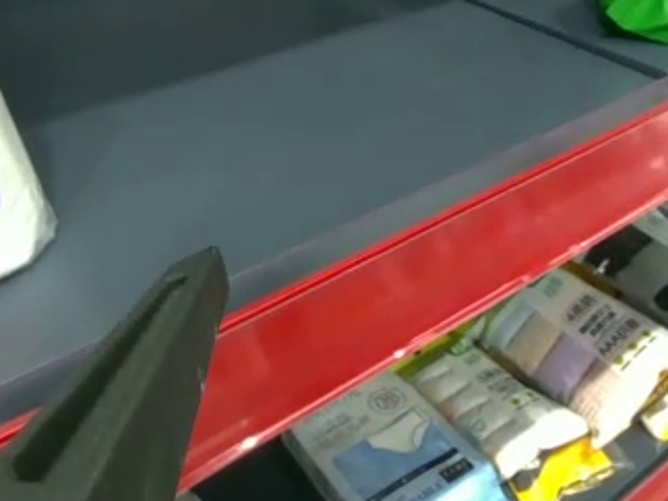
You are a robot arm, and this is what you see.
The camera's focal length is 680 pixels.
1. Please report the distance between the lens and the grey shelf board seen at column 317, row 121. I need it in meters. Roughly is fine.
It's roughly 0.29m from the lens.
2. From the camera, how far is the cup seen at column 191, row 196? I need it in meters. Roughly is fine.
I'd need a view that shows the cup, and this one doesn't.
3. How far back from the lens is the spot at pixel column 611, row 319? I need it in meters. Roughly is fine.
Maybe 0.64m.
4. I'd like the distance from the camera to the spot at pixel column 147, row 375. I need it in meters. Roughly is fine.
About 0.10m.
